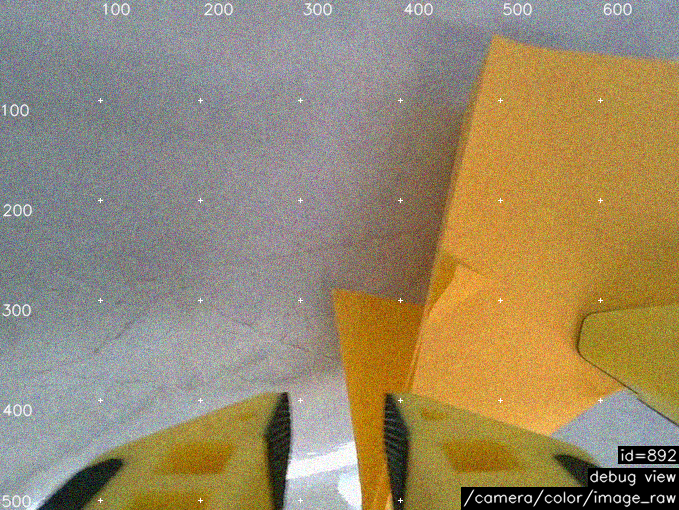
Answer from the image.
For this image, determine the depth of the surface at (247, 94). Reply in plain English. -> That's 17.1 centimetres.
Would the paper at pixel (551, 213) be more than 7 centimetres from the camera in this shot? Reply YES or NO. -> YES.
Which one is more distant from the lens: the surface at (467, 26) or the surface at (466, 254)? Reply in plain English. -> It's the surface at (467, 26).
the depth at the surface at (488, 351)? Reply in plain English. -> 15.0 centimetres from the camera.
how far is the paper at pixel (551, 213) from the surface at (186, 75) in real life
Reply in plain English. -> Somewhere around 15.4 centimetres.
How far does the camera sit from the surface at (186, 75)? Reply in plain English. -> Its depth is about 16.2 centimetres.
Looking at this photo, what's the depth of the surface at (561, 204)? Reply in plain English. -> About 16.3 centimetres from the camera.
